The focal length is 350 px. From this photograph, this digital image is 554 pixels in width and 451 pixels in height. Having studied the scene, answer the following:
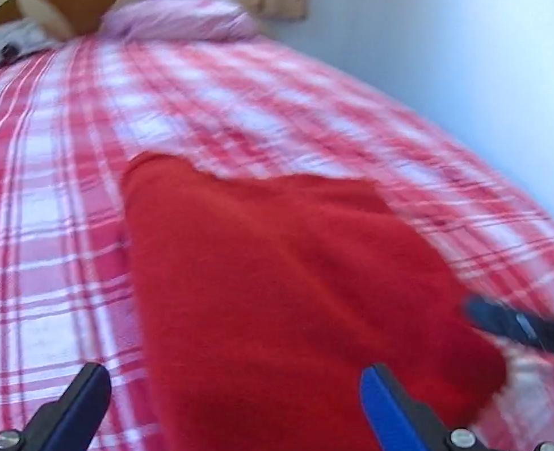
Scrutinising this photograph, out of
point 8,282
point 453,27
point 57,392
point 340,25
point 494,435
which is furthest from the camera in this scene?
point 340,25

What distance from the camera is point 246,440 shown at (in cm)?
12.5

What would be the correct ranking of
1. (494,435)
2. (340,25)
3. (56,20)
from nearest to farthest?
(494,435)
(56,20)
(340,25)

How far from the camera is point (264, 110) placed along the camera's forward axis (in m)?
0.596

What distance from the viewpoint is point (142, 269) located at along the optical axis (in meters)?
0.196

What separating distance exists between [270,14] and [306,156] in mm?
1568

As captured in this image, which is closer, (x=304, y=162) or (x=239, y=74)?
(x=304, y=162)

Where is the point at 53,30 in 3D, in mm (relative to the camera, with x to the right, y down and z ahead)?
(-1006, -985, 1221)

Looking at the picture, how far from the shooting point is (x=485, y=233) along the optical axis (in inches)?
15.31

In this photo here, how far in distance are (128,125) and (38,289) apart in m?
0.328

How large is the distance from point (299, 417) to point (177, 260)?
0.362ft

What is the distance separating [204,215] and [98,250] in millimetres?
118

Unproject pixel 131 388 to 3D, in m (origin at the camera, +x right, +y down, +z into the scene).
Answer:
(-0.087, 0.098, 0.180)

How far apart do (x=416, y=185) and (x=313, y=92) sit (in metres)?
0.408

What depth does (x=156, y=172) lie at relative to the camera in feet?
0.875

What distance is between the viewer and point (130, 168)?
0.919ft

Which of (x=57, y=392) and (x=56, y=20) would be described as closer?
(x=57, y=392)

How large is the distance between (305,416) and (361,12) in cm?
233.9

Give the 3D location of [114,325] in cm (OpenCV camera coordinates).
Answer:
(-11.1, 6.7, 21.4)

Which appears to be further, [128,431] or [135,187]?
[135,187]

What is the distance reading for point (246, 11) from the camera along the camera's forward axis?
5.207 feet

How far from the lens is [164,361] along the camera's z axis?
149 mm

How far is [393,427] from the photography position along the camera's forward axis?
0.077 meters
